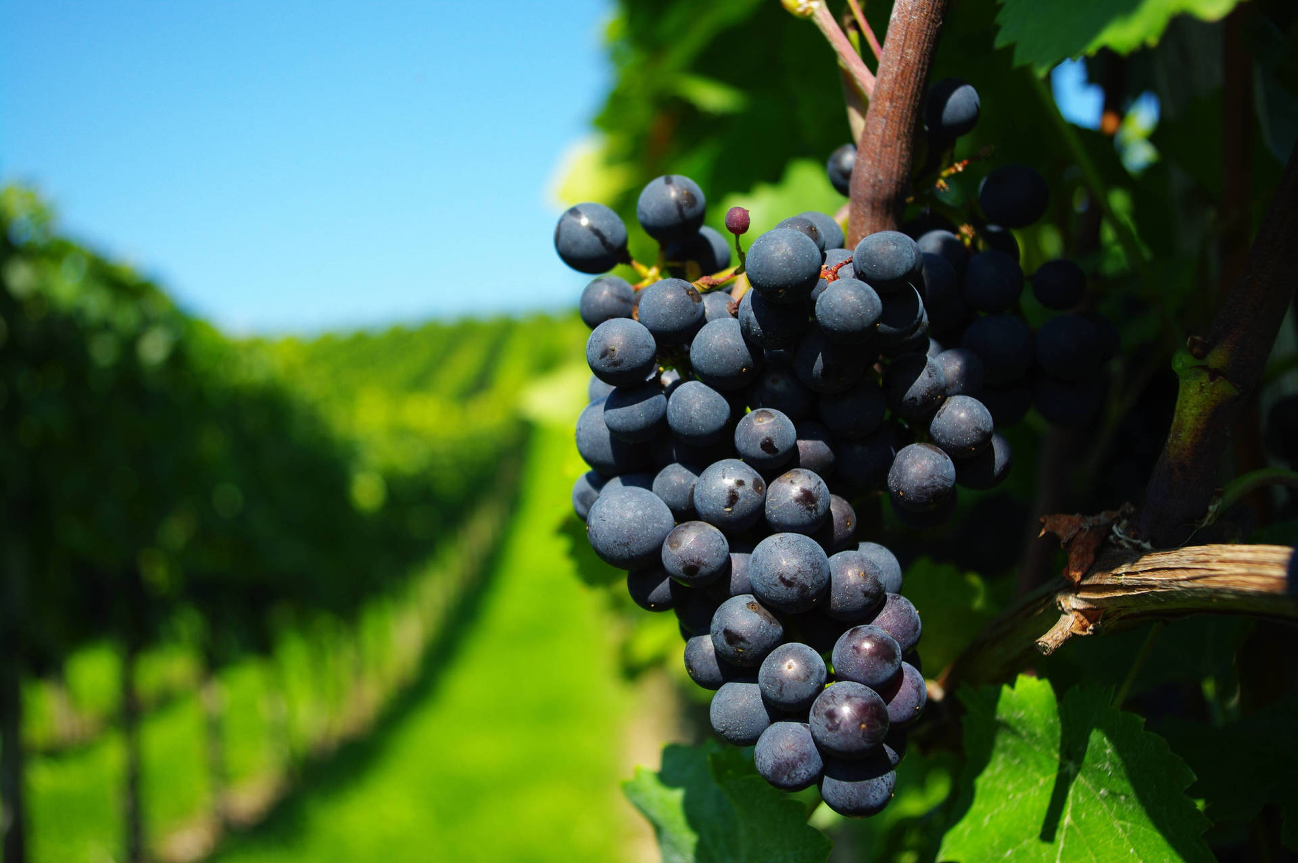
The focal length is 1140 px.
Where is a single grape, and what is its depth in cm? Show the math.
Position in the image: (629, 527)
Endpoints: (587, 531), (674, 523)
Size in the image = √((674 − 587)² + (531 − 523)²) = 87 px
Actual size ≈ 1.6 cm
Depth = focal length × actual size / size in the image = 1140 × 1.6 / 87 = 21.0 cm
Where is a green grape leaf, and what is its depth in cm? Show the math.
Position in the image: (1067, 782)
Endpoints: (969, 757), (1207, 822)
Size in the image = √((1207 − 969)² + (822 − 757)²) = 247 px
Actual size ≈ 4.7 cm
Depth = focal length × actual size / size in the image = 1140 × 4.7 / 247 = 21.7 cm
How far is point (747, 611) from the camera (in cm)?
20.4
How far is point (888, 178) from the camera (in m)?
0.206
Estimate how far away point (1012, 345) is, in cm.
21.7
